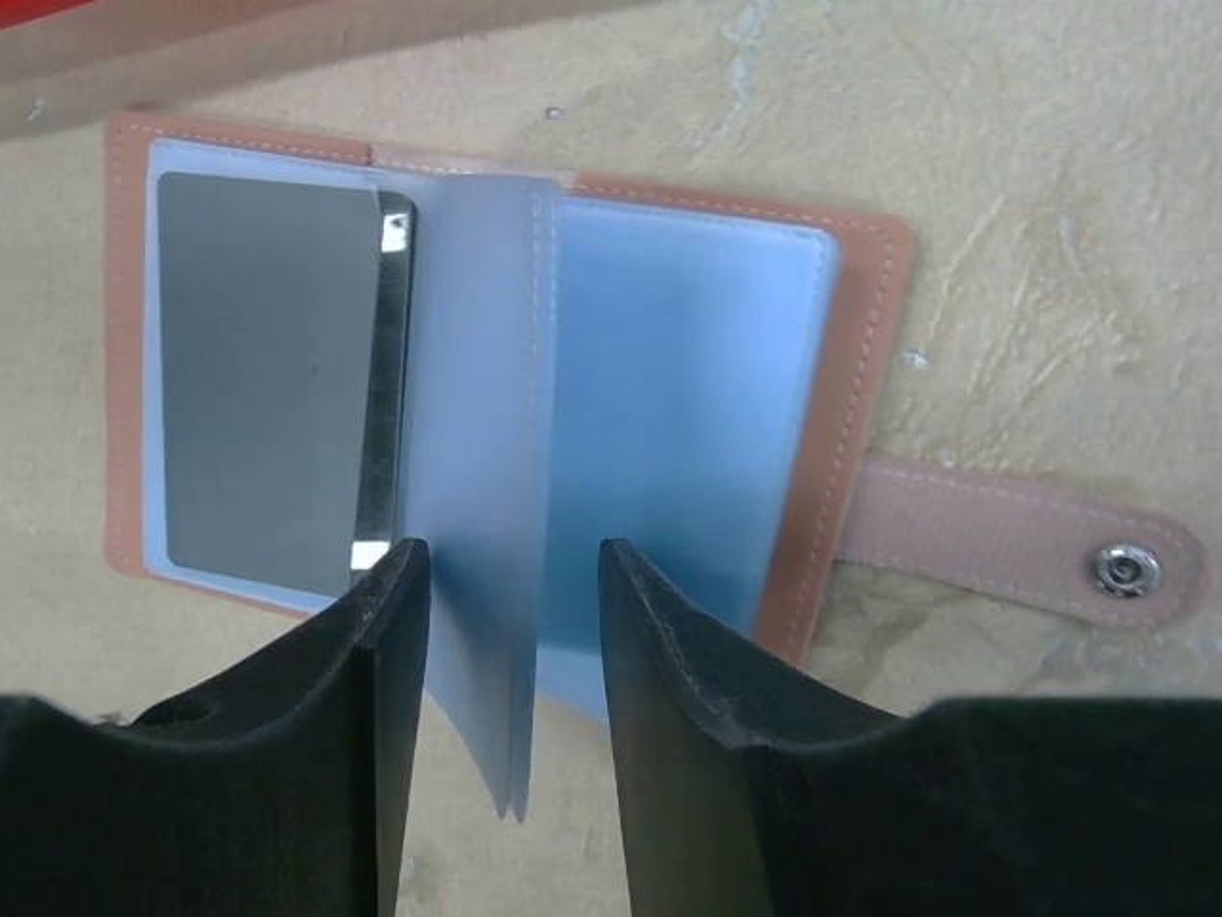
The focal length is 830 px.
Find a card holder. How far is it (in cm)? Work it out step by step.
Pixel: (655, 323)
Endpoints: (109, 432), (1206, 582)
Apparent size = √((1206 − 109)² + (582 − 432)²) = 1107 px
Real size ≈ 22.7 cm
Depth = focal length × real size ÷ apparent size = 830 × 22.7 ÷ 1107 = 17.0 cm
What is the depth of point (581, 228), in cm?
15.5
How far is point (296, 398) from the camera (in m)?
0.180
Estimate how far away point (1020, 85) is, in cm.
13.3
